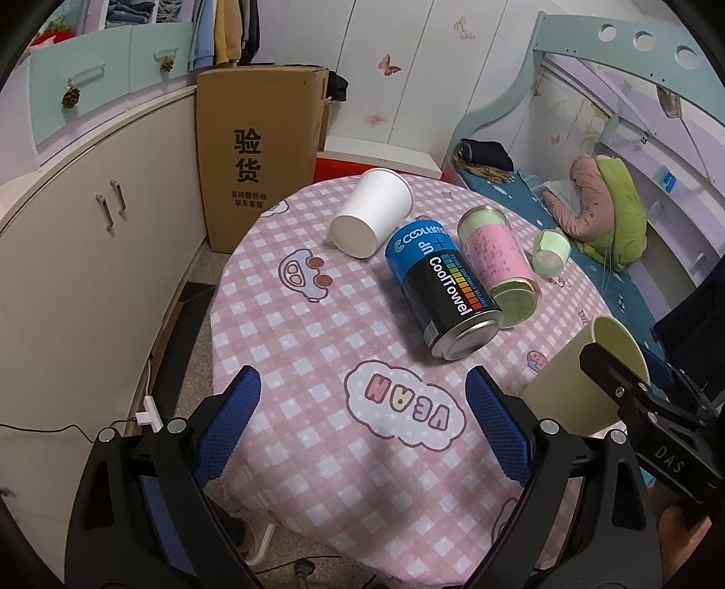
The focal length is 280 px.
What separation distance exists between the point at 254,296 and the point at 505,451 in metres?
0.22

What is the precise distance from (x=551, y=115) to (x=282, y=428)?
2.13 metres

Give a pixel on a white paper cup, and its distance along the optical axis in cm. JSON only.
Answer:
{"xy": [372, 218], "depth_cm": 25.7}

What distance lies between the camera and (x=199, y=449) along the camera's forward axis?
0.06 meters

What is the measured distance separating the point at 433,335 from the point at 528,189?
71.59 inches

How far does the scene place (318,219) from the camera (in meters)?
0.33

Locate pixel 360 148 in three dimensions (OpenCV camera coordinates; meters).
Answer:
(-0.016, -0.772, 1.368)

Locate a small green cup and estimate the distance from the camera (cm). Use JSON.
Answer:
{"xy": [551, 252], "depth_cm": 31.6}

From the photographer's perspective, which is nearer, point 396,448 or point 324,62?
point 396,448

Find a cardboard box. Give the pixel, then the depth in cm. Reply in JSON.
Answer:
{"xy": [258, 154], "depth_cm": 87.2}

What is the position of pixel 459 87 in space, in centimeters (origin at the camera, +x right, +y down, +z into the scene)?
(56.3, -119.2, 123.3)

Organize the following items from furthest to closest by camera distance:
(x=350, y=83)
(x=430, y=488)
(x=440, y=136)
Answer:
(x=440, y=136), (x=350, y=83), (x=430, y=488)

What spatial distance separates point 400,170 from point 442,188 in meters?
1.00

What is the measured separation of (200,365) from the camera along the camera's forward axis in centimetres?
84.6

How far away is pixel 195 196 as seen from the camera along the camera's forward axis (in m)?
0.95

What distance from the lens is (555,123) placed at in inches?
50.92

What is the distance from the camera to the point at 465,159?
1.37m

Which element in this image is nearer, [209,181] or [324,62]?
[209,181]

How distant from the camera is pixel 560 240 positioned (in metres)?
0.32

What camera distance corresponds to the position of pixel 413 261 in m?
0.23
